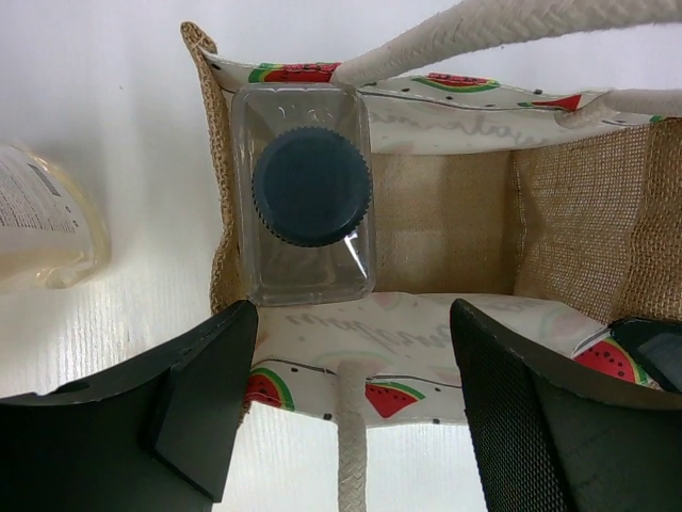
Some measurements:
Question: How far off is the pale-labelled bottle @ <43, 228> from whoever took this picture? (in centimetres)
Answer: Roughly 19.9 centimetres.

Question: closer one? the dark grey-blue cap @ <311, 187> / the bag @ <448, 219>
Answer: I'd say the dark grey-blue cap.

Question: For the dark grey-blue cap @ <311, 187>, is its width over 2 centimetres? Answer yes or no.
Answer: Yes

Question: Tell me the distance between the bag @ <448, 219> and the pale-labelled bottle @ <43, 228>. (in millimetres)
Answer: About 251 millimetres, straight-line.

